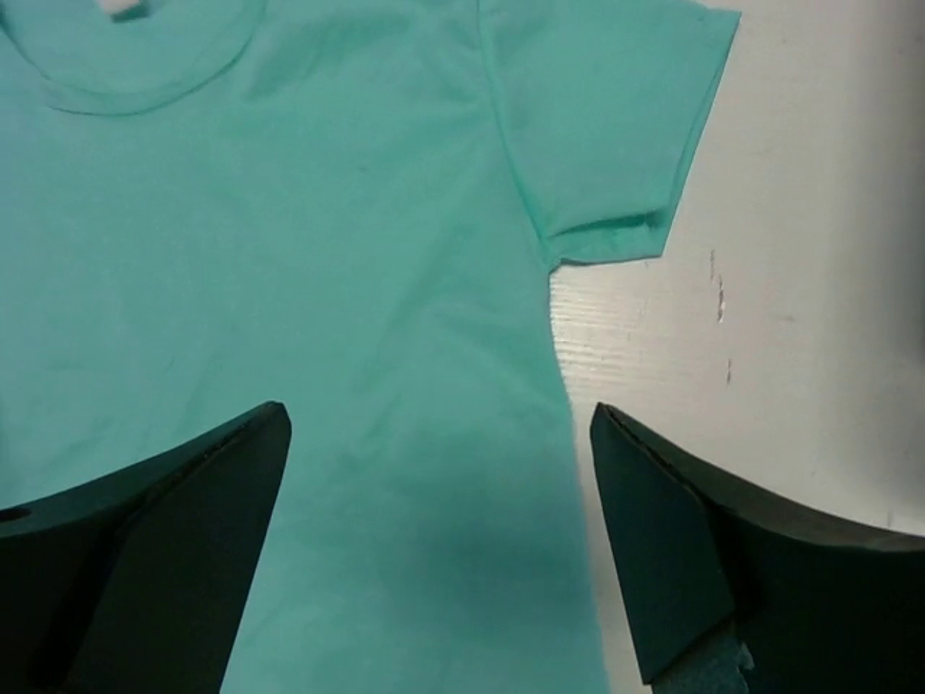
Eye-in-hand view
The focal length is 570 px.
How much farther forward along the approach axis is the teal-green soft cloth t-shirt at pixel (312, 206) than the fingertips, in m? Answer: 0.181 m
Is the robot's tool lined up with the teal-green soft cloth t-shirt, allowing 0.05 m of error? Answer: nope
